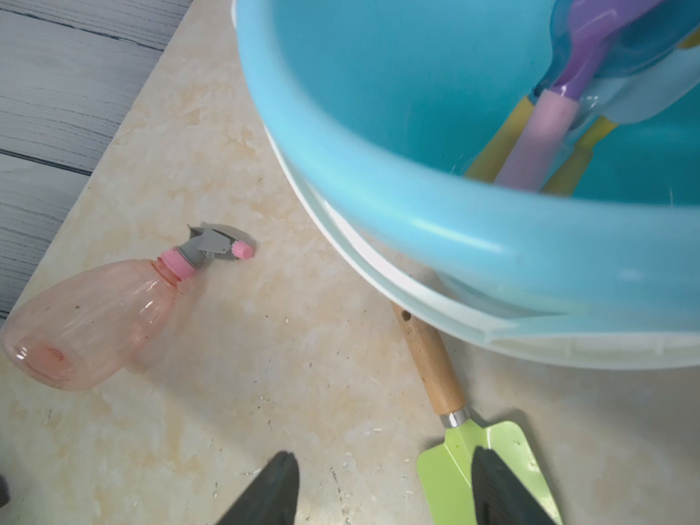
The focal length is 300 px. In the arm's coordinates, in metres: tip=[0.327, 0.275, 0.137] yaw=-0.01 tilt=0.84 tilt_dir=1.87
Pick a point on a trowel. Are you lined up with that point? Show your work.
Trowel: at (453, 418)
Where the gripper would land if it went straight down: (442, 424)
Error right in the image ≈ 0.007 m
Error up in the image ≈ 0.003 m
Image right, in the arm's axes = (cos(yaw), sin(yaw)) = (cos(-0.01), sin(-0.01)) = (1.000, -0.010)
Image up, in the arm's axes = (-sin(yaw), cos(yaw)) = (0.010, 1.000)
Move = error right * image right + error up * image up = 0.007 * (1.000, -0.010) + 0.003 * (0.010, 1.000) = (0.007, 0.003) m
Target = tip + move = (0.327, 0.275) + (0.007, 0.003) = (0.334, 0.278) m
Distance to move = sqrt(0.007^2 + 0.003^2) = 0.008 m
Lined up (within 0.02 m)? 0.008 < 0.02, so yes
